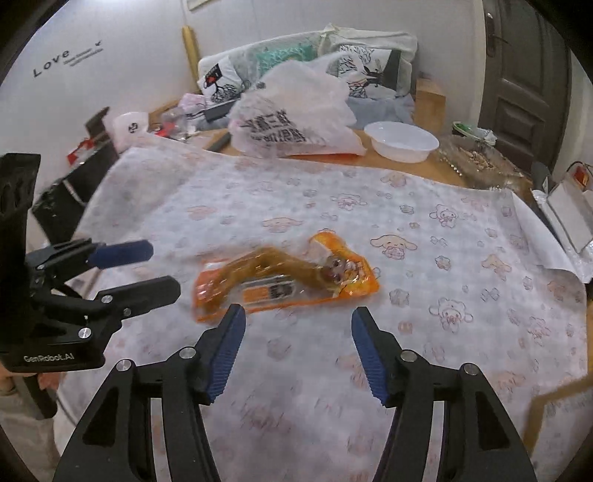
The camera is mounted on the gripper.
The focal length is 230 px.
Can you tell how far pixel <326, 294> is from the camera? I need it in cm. It's 19.5 cm away.
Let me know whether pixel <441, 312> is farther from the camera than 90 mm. Yes
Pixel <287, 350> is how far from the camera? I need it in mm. Roughly 175 mm from the viewpoint.
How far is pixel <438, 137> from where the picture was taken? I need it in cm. Pixel <438, 137> sits about 32.9 cm away.
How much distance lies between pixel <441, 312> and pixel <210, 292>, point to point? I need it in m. Around 0.221 m.
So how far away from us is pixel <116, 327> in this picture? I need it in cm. About 9.1 cm from the camera.
